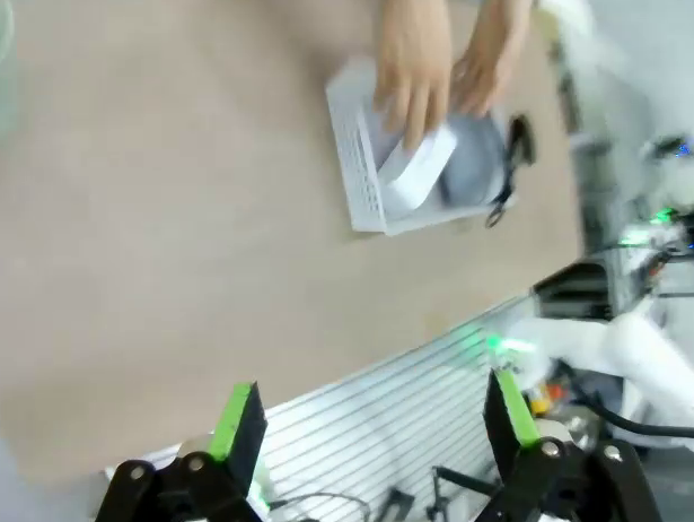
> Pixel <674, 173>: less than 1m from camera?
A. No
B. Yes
A. No
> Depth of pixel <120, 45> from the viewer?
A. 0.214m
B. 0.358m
B. 0.358m
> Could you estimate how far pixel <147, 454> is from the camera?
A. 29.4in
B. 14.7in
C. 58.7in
B. 14.7in
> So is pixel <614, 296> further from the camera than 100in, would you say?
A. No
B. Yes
A. No
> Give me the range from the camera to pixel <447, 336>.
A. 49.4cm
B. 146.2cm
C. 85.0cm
C. 85.0cm
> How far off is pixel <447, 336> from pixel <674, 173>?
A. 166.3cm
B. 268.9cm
B. 268.9cm
